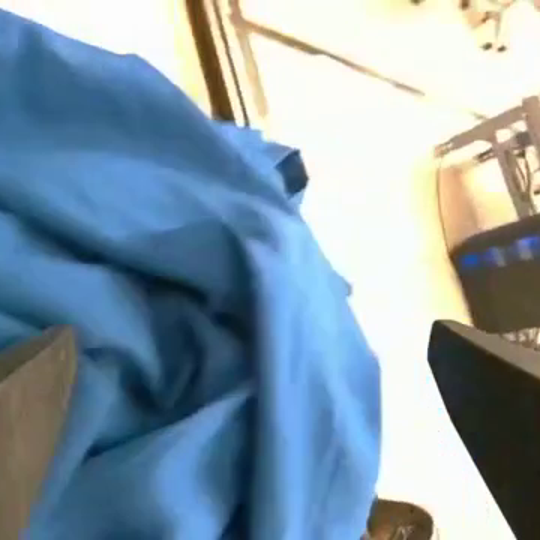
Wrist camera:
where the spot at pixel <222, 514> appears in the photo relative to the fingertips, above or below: below
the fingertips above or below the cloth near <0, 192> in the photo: below
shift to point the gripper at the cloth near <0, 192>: left by 7.7 cm, up by 2.5 cm
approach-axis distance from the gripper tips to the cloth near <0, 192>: 5.2 cm
